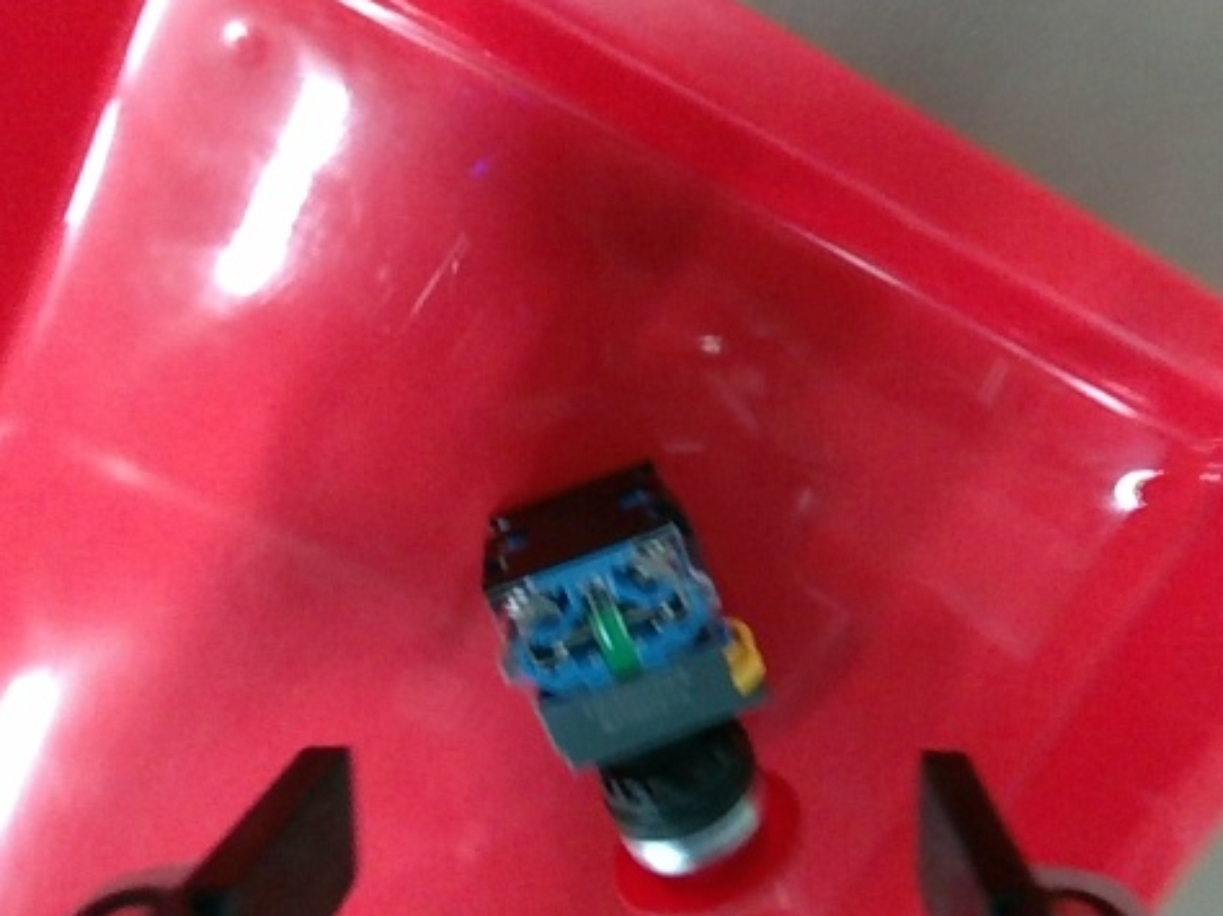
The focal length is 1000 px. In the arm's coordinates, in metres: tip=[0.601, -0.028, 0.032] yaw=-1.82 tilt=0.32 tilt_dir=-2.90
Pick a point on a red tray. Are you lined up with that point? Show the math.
Red tray: at (101, 439)
Where the gripper would land: (636, 759)
Offset right in the picture ≈ -0.084 m
Offset up in the picture ≈ 0.053 m
Picture right, in the arm's axes = (cos(yaw), sin(yaw)) = (cos(-1.82), sin(-1.82)) = (-0.247, -0.969)
Picture up, in the arm's axes = (-sin(yaw), cos(yaw)) = (0.969, -0.247)
Move = offset right * picture right + offset up * picture up = -0.084 * (-0.247, -0.969) + 0.053 * (0.969, -0.247) = (0.072, 0.068) m
Target = tip + move = (0.601, -0.028) + (0.072, 0.068) = (0.673, 0.040) m
Length of the move = sqrt(0.072^2 + 0.068^2) = 0.099 m
Lined up (within 0.02 m)? 0.099 >= 0.02, so no
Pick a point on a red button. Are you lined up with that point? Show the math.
Red button: at (628, 661)
Where the gripper would land: (636, 759)
Offset right in the picture ≈ 0.000 m
Offset up in the picture ≈ 0.021 m
Picture right, in the arm's axes = (cos(yaw), sin(yaw)) = (cos(-1.82), sin(-1.82)) = (-0.247, -0.969)
Picture up, in the arm's axes = (-sin(yaw), cos(yaw)) = (0.969, -0.247)
Move = offset right * picture right + offset up * picture up = 0.000 * (-0.247, -0.969) + 0.021 * (0.969, -0.247) = (0.020, -0.005) m
Target = tip + move = (0.601, -0.028) + (0.020, -0.005) = (0.621, -0.033) m
Length of the move = sqrt(0.020^2 + (-0.005)^2) = 0.021 m
Lined up (within 0.02 m)? 0.021 >= 0.02, so no
